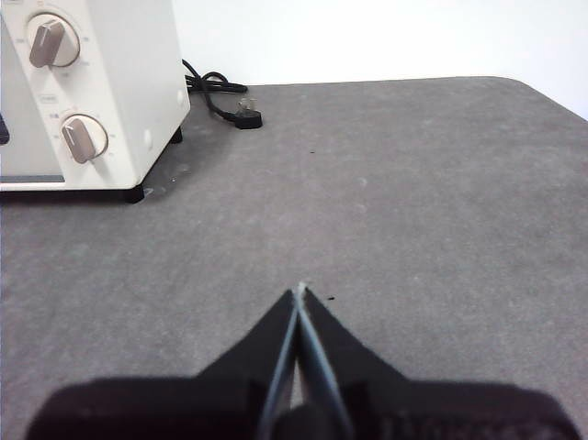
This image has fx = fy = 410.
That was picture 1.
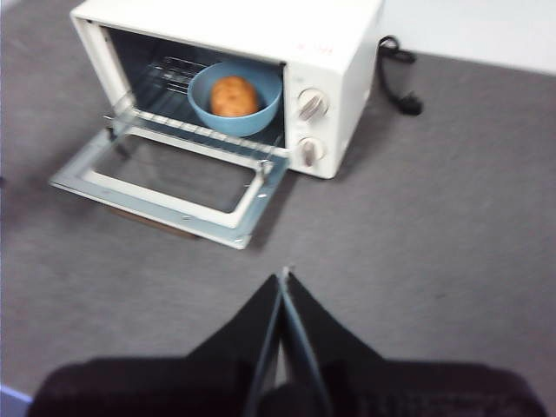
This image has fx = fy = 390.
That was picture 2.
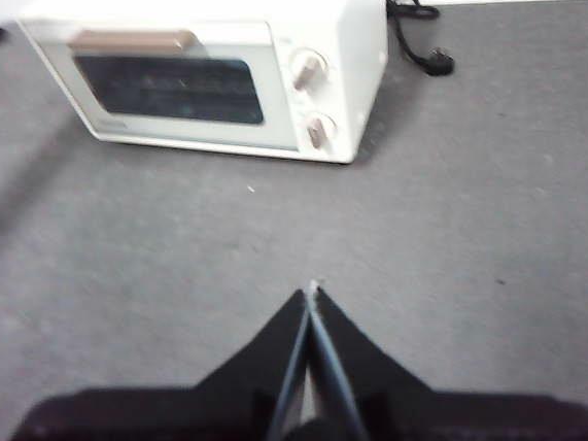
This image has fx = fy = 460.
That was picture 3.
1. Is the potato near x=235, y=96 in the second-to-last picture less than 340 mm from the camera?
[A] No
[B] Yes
[A]
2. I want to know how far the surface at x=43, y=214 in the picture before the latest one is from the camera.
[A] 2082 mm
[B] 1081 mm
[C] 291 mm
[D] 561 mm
[D]
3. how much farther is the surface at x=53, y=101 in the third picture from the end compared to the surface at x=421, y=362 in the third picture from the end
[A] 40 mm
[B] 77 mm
[B]
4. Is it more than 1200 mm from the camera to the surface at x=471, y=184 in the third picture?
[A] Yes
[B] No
[B]
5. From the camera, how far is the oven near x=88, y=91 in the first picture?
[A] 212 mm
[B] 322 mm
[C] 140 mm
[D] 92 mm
[B]
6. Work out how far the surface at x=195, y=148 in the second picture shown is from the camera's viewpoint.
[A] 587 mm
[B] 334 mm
[A]
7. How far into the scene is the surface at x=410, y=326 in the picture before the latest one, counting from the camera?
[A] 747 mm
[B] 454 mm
[B]
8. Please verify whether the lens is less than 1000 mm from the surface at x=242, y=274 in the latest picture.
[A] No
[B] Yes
[B]
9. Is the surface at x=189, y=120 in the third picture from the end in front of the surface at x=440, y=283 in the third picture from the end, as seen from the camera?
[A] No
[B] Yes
[A]
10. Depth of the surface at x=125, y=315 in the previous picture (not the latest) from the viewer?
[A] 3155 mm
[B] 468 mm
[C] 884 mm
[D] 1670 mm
[B]
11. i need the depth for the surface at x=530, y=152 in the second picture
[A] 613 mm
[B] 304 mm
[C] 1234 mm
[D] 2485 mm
[A]
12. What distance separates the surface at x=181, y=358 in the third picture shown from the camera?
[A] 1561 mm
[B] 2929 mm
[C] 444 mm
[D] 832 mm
[C]
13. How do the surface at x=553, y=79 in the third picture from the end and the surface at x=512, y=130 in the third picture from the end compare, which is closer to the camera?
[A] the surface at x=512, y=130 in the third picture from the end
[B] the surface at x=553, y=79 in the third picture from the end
[A]
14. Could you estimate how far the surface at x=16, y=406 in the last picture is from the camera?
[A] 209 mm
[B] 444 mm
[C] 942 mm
[B]
